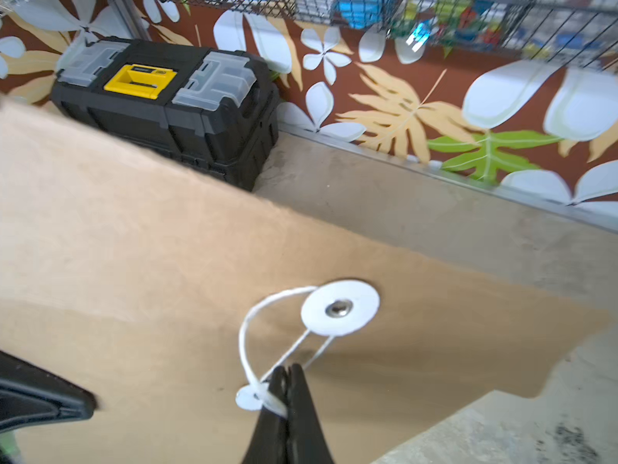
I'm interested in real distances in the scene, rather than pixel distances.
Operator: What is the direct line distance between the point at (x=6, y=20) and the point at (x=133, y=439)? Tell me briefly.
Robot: ~0.68 m
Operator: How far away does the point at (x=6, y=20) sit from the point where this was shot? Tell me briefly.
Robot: 0.40 m from the camera.
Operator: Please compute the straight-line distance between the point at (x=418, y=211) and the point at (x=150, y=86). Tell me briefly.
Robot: About 0.52 m, straight-line.
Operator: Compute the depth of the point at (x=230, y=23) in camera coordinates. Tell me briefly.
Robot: Approximately 0.51 m.
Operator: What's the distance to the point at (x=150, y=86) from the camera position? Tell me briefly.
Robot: Estimated at 0.42 m.
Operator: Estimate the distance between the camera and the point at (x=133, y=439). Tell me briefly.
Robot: Close to 0.13 m.
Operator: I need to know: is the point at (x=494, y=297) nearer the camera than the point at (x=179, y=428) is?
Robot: yes
